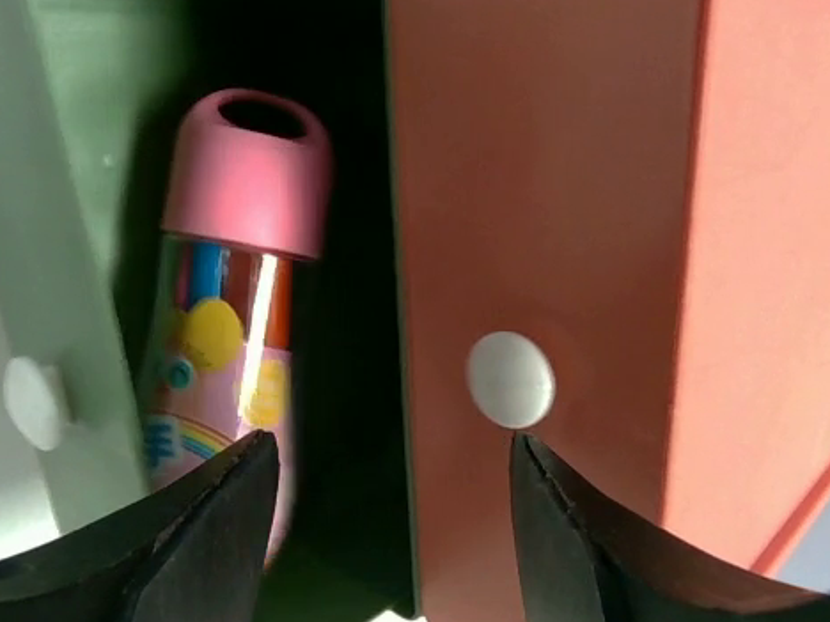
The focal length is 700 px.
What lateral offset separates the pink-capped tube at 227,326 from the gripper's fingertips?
left 0.047 m
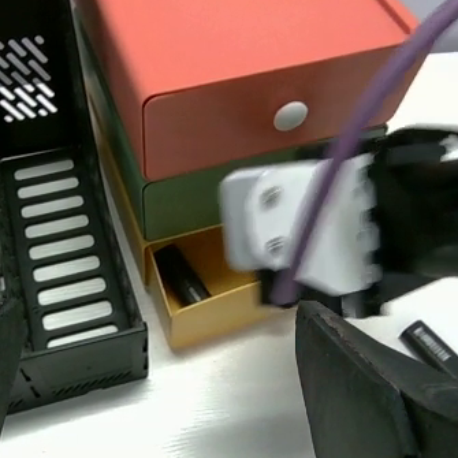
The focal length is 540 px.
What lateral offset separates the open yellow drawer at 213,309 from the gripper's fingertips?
right 0.033 m
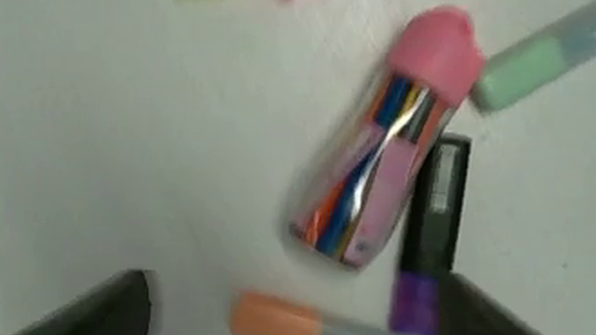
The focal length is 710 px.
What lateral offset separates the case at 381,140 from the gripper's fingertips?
right 0.032 m
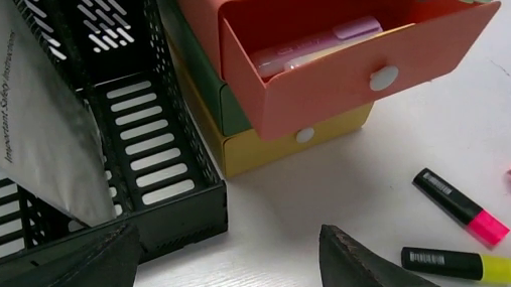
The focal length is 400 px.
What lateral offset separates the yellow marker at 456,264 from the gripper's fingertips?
right 0.214 m
